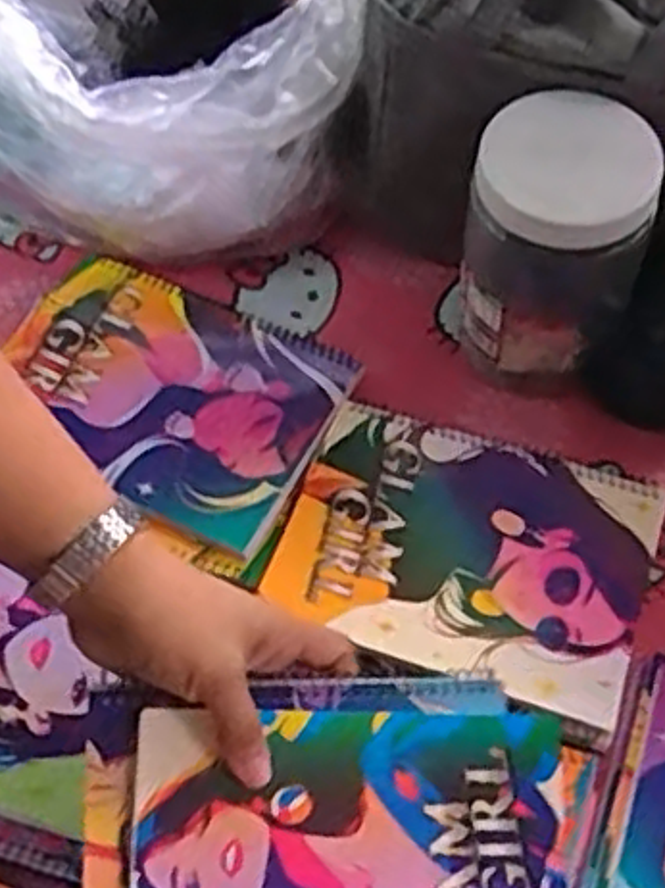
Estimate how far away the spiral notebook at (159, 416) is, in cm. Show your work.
Edges: (22, 320), (301, 475)
Real size ≈ 19.1 cm
Size in the image = √((301 − 22)² + (475 − 320)²) = 319 px
Focal length ≈ 1070 px
Depth = focal length × real size / size in the image = 1070 × 19.1 / 319 = 64.1 cm
